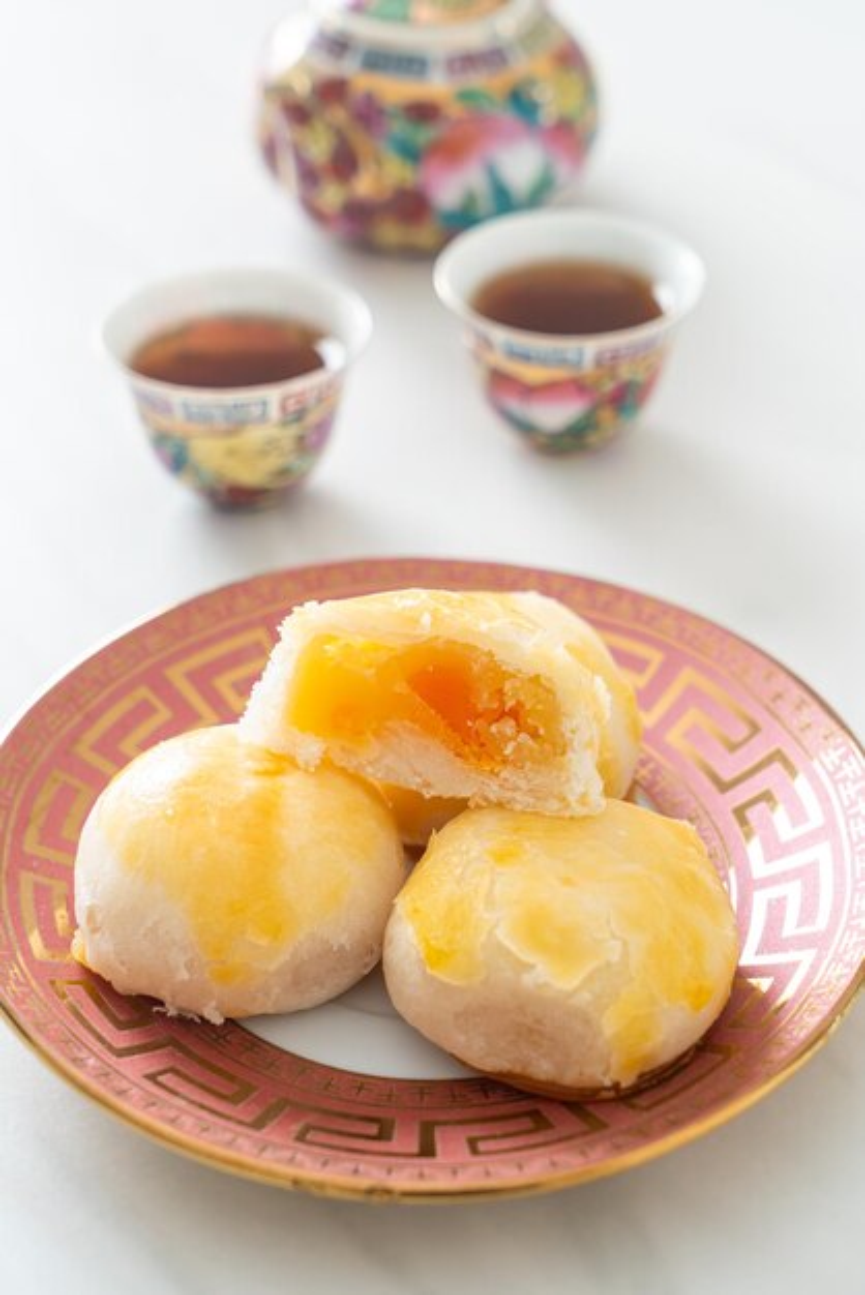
In the depth comparison of the mooncake at (452, 698) and the teacup at (576, 363), the closer one is the mooncake.
The salted egg yolk filling sits 43.8 centimeters from the camera.
The extra depth of the point at (803, 280) over the point at (315, 1018) is 21.7 centimeters.
